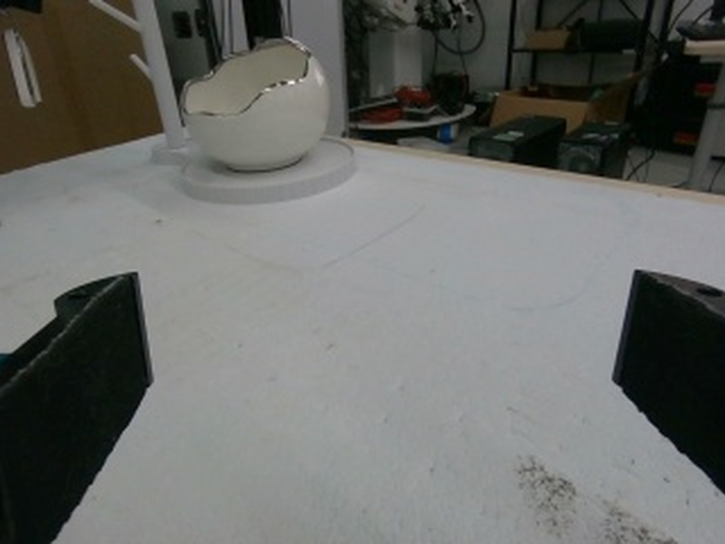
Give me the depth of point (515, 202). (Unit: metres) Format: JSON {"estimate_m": 0.375}
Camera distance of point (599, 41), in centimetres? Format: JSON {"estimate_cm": 269.2}
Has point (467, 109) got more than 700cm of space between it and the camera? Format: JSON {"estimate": false}
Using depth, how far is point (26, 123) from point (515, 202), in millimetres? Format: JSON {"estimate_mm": 1478}
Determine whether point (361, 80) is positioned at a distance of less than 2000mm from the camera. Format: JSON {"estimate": false}
